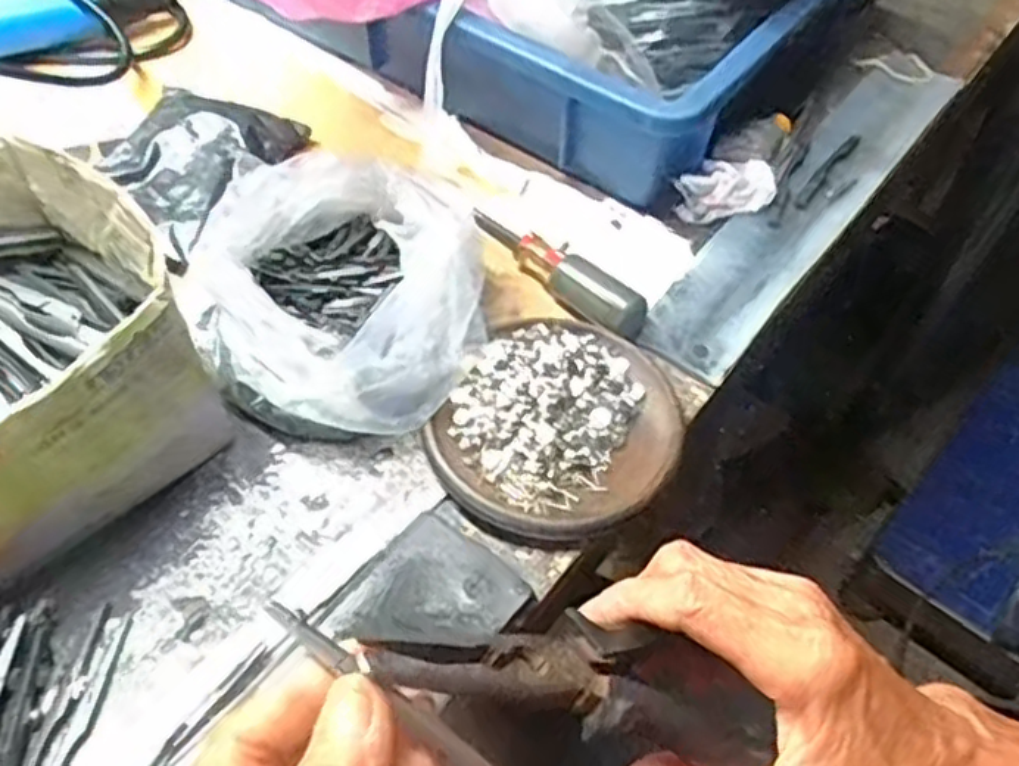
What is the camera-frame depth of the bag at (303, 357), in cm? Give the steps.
Edge pixels: (176, 294), (482, 294)
Physical span across the line of sight: about 14.3 cm
Apparent span = 482 - 176 = 306 px
Focal length: about 900 px
Distance from the camera = focal length * physical span / apparent span = 900 * 14.3 / 306 = 42.1 cm
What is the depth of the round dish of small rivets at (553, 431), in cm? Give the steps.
Edge pixels: (626, 339), (490, 529)
Physical span across the line of sight: about 10.3 cm
Apparent span = sqrt((626 - 490)^2 + (529 - 339)^2) = 234 px
Distance from the camera = focal length * physical span / apparent span = 900 * 10.3 / 234 = 39.6 cm
